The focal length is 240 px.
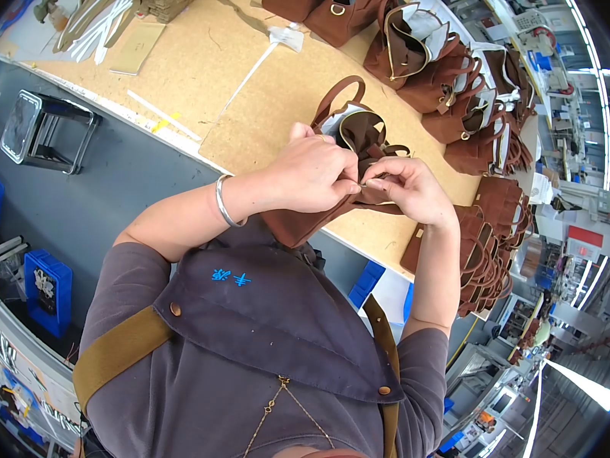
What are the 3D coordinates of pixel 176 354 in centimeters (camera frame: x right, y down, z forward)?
(-9.4, 9.4, 13.7)

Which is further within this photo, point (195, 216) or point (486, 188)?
point (486, 188)

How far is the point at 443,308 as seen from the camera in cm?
28.1

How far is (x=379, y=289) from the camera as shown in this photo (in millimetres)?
1296

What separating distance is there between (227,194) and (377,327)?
0.263 metres

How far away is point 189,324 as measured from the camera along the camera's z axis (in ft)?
0.518

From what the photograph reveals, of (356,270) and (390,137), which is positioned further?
(356,270)

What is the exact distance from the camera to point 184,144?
1.412 feet

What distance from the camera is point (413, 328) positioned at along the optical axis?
11.96 inches

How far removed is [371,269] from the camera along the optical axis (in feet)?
5.054

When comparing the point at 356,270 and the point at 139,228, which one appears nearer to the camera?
the point at 139,228

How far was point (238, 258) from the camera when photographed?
25.5cm

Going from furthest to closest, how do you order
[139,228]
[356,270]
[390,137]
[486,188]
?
[356,270], [486,188], [390,137], [139,228]

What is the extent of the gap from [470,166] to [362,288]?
1039 millimetres

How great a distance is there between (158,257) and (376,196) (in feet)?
0.870

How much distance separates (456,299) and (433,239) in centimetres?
10.8

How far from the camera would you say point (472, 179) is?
770 mm

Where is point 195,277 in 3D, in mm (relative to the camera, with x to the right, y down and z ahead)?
(-103, 46, 202)

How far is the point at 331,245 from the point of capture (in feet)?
4.862

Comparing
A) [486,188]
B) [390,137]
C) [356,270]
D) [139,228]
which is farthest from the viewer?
[356,270]

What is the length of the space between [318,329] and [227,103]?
0.478 m

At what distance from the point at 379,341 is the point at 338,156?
0.776 feet

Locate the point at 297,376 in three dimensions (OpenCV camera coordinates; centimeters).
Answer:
(-0.5, 11.6, 15.9)
